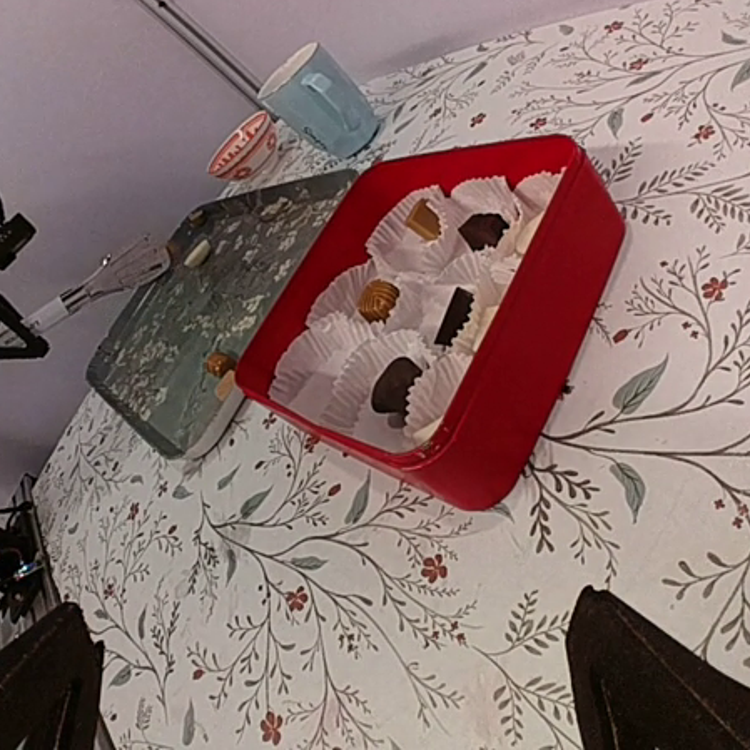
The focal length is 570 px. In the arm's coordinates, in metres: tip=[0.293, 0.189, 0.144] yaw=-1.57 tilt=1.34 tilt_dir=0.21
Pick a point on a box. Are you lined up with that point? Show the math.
Box: pixel (470, 465)
Going straight down, the gripper lands at: (584, 699)
Offset right in the picture ≈ -0.013 m
Offset up in the picture ≈ 0.098 m
Picture right, in the arm's axes = (cos(yaw), sin(yaw)) = (cos(-1.57), sin(-1.57)) = (0.001, -1.000)
Picture up, in the arm's axes = (-sin(yaw), cos(yaw)) = (1.000, 0.001)
Move = offset right * picture right + offset up * picture up = -0.013 * (0.001, -1.000) + 0.098 * (1.000, 0.001) = (0.098, 0.013) m
Goal = tip + move = (0.293, 0.189) + (0.098, 0.013) = (0.391, 0.202) m
Distance to move = sqrt(0.098^2 + 0.013^2) = 0.099 m
Lined up (within 0.02 m)? 0.099 >= 0.02, so no
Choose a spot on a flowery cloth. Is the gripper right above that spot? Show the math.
Flowery cloth: pixel (278, 595)
Going straight down, the gripper lands at: (584, 699)
Offset right in the picture ≈ -0.159 m
Offset up in the picture ≈ 0.093 m
Picture right, in the arm's axes = (cos(yaw), sin(yaw)) = (cos(-1.57), sin(-1.57)) = (0.001, -1.000)
Picture up, in the arm's axes = (-sin(yaw), cos(yaw)) = (1.000, 0.001)
Move = offset right * picture right + offset up * picture up = -0.159 * (0.001, -1.000) + 0.093 * (1.000, 0.001) = (0.093, 0.159) m
Goal = tip + move = (0.293, 0.189) + (0.093, 0.159) = (0.386, 0.348) m
Distance to move = sqrt(0.093^2 + 0.159^2) = 0.184 m
Lined up (within 0.02 m)? 0.184 >= 0.02, so no
